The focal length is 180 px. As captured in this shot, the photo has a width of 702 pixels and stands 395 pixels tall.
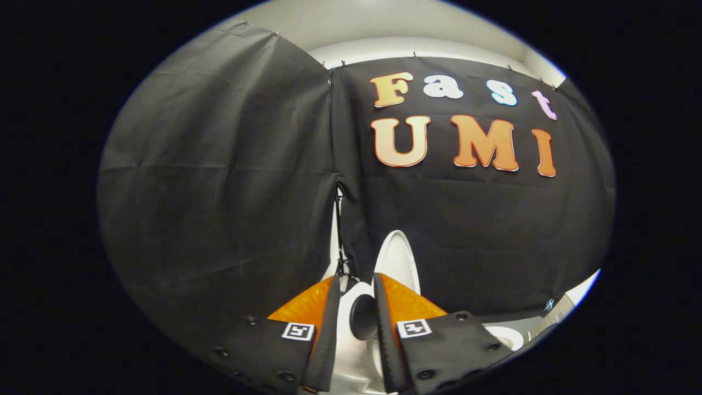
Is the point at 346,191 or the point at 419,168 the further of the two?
the point at 346,191

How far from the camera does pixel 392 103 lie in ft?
3.21

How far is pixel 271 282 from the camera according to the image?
2.411 feet

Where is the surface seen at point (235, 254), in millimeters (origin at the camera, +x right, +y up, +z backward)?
(-496, -233, -583)

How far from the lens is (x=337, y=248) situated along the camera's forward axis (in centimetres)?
137.4

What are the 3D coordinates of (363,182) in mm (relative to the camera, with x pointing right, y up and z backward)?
(43, 173, -1228)

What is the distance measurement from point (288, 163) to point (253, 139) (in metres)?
0.24

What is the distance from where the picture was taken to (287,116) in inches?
31.89

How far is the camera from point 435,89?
0.82m

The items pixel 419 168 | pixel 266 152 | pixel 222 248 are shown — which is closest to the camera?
pixel 222 248

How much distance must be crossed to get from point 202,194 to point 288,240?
0.51 m

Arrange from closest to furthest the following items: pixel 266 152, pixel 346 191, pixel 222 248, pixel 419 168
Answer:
pixel 222 248, pixel 266 152, pixel 419 168, pixel 346 191

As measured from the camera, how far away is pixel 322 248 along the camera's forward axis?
3.723ft

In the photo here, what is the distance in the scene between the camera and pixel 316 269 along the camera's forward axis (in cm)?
107.9

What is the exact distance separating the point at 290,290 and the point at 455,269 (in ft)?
3.25

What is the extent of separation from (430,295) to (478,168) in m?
1.00

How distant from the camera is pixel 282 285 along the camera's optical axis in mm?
798

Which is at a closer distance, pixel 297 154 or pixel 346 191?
pixel 297 154

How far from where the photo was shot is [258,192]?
70.5cm

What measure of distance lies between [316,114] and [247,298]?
1.26 m

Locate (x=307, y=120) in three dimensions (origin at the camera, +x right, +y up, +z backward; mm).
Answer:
(-301, 583, -952)

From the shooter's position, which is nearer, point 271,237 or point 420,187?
point 271,237

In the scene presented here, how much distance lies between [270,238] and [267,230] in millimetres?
46
